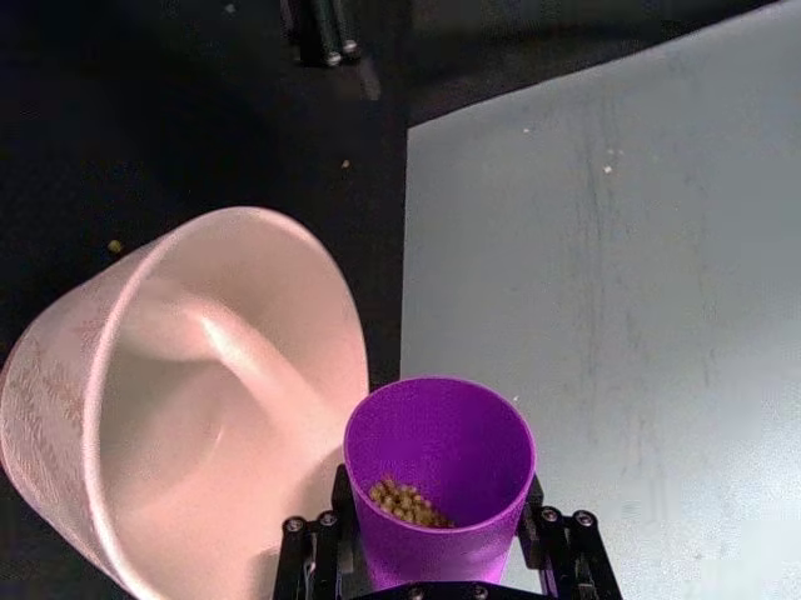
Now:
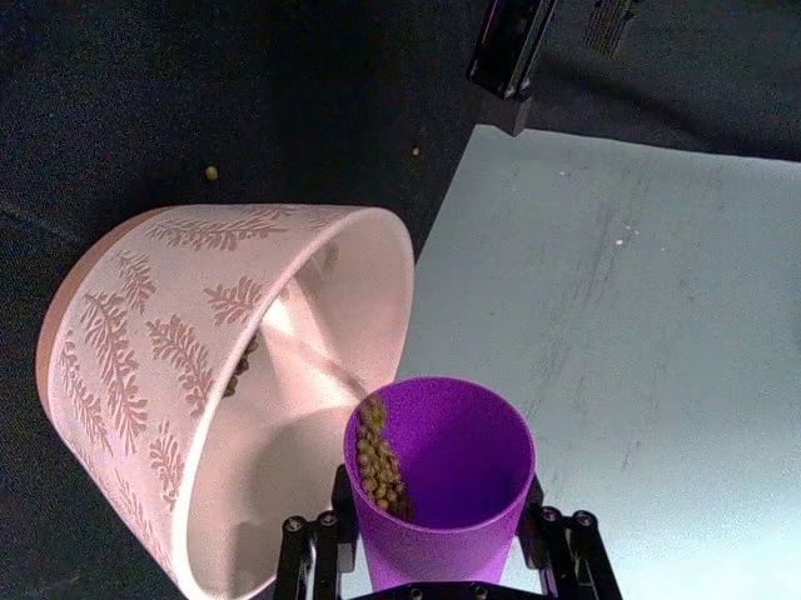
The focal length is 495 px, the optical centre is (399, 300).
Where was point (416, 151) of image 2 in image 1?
[346, 164]
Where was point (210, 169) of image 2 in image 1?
[113, 243]
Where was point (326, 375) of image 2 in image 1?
[304, 390]
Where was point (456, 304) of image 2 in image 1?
[477, 293]
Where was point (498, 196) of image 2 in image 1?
[476, 178]
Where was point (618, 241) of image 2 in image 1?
[607, 169]
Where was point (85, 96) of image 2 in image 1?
out of view
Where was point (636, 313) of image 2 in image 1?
[654, 228]
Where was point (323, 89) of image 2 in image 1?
[209, 139]
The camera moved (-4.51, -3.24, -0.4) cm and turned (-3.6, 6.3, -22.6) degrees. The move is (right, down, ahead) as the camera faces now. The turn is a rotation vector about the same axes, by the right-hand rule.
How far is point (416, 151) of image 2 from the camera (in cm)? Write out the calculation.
Same point in image 1: (346, 164)
Lens distortion: small
Without the rotation = (346, 164) rotated by (3.6, -6.3, 22.6) degrees = (355, 108)
Disparity in x = 355 - 416 = -61 px
Pixels from centre = 355 - 399 = -44 px
Depth = (focal length * move right - pixels from centre * move ahead) / disparity = (495 * (-4.51) - (-44) * (-0.4)) / (-61) = (-2232.45 - 17.6) / (-61) = -2250.05 / (-61) = 36.9 cm
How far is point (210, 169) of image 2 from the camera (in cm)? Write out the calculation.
Same point in image 1: (113, 243)
Lens distortion: small
Without the rotation = (113, 243) rotated by (3.6, -6.3, 22.6) degrees = (86, 80)
Disparity in x = 86 - 210 = -124 px
Pixels from centre = 86 - 399 = -313 px
Depth = (focal length * move right - pixels from centre * move ahead) / disparity = (495 * (-4.51) - (-313) * (-0.4)) / (-124) = (-2232.45 - 125.2) / (-124) = -2357.65 / (-124) = 19.0 cm
